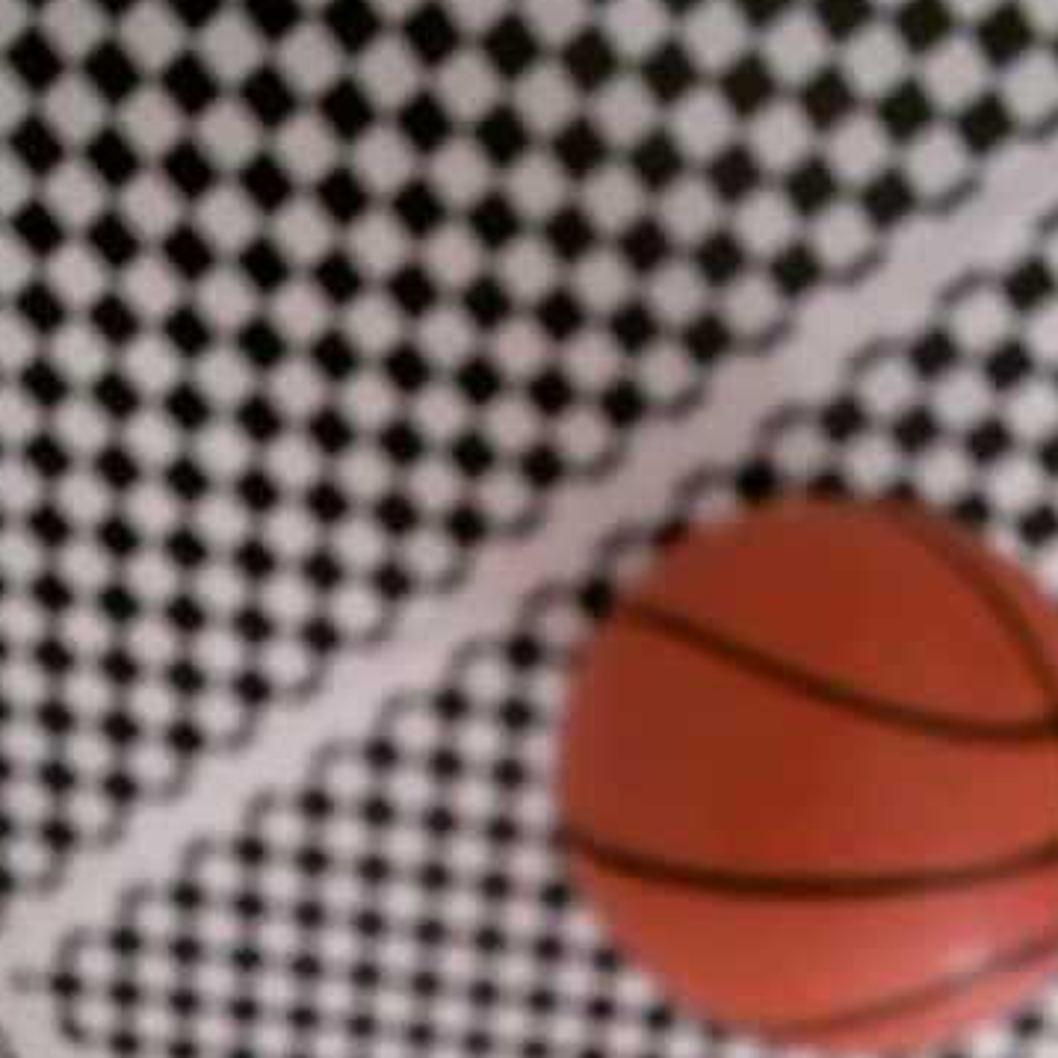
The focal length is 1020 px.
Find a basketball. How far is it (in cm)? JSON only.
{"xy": [831, 769], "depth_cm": 8.4}
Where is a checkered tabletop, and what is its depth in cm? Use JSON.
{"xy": [90, 373], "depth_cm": 13.0}
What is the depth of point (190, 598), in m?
0.15
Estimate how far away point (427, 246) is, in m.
0.12
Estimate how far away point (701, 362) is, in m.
0.13
